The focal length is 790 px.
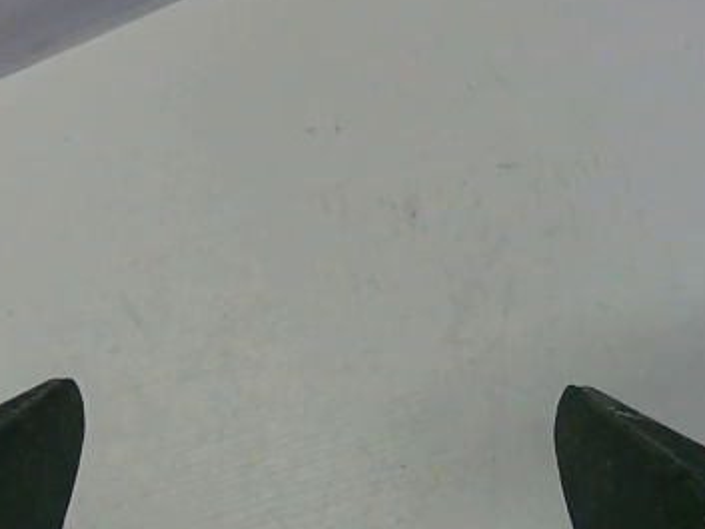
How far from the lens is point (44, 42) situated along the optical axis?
0.61 meters

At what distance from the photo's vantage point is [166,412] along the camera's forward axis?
15.84 inches

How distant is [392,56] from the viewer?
1.582 feet

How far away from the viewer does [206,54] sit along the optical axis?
1.747 feet

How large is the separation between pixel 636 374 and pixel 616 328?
0.077 feet

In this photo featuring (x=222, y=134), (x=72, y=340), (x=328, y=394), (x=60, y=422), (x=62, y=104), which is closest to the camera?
(x=60, y=422)

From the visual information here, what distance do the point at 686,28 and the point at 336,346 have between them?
25.3cm

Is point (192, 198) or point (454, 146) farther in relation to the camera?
point (192, 198)

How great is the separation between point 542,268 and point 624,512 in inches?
10.82

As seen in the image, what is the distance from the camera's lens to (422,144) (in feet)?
1.45

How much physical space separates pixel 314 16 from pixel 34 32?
0.788ft

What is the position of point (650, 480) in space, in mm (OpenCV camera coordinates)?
(40, 29, 106)

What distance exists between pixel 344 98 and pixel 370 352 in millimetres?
169

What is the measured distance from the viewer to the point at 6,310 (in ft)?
1.55

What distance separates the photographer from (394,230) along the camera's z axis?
16.45 inches

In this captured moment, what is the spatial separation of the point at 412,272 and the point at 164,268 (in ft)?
0.48

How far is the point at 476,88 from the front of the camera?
0.45m

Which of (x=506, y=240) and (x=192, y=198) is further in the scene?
(x=192, y=198)

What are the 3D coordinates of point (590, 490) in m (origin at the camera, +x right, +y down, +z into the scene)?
(0.039, 0.037, 0.130)

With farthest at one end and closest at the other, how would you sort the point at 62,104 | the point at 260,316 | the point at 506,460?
1. the point at 62,104
2. the point at 260,316
3. the point at 506,460

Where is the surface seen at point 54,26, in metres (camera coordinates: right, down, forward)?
(-0.231, -0.184, 0.609)

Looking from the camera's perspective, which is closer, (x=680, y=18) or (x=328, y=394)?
(x=328, y=394)

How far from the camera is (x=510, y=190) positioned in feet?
1.34
